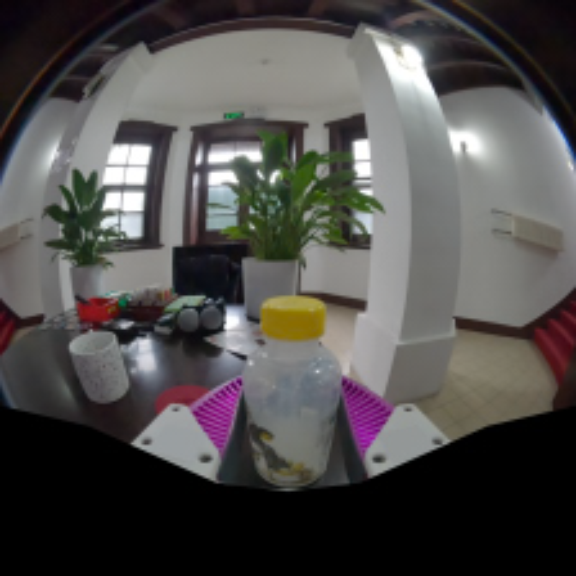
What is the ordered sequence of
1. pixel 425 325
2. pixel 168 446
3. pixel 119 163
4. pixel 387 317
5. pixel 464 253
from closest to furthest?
pixel 168 446, pixel 425 325, pixel 387 317, pixel 464 253, pixel 119 163

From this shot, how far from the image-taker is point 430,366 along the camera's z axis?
1075 millimetres

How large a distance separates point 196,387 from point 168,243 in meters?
3.44

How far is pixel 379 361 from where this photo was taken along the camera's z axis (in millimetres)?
1194

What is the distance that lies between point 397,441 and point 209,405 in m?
0.09

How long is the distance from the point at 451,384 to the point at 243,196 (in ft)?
5.74

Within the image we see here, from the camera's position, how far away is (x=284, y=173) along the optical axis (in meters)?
0.63

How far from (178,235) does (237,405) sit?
3.56m

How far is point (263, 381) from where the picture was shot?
101mm

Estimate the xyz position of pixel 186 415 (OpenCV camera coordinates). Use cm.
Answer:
(-4.9, 6.1, 8.6)

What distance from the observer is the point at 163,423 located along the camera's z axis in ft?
0.25

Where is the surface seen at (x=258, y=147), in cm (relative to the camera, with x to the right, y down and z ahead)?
(-52.0, -239.6, 331.3)

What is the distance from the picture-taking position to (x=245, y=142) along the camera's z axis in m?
3.27

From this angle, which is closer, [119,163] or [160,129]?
[119,163]

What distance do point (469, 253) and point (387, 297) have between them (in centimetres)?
184.5

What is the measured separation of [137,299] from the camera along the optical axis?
1.816 feet

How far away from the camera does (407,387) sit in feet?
3.59

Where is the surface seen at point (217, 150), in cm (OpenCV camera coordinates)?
(-124.5, -238.7, 325.5)

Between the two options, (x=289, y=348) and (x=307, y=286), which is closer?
(x=289, y=348)

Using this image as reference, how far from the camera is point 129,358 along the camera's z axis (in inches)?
13.07

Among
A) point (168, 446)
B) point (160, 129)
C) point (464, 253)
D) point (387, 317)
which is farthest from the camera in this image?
point (160, 129)

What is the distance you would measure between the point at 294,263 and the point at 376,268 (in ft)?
2.94

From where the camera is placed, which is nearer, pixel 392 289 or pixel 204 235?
pixel 392 289
